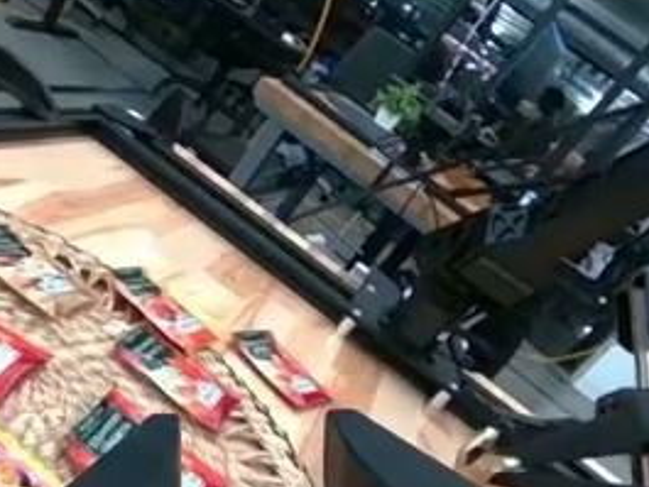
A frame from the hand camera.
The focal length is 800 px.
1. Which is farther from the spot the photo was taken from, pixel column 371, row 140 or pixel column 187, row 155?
I'd go with pixel column 371, row 140.
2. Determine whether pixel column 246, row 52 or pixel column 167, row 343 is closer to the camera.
Looks like pixel column 167, row 343.
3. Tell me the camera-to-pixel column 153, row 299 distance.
Around 50.4 centimeters.
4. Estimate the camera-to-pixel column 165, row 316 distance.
I'd say 49.5 centimeters.
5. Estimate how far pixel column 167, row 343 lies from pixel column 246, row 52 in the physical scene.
390.6 centimeters
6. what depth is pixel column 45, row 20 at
Looks like 455.8 centimeters.
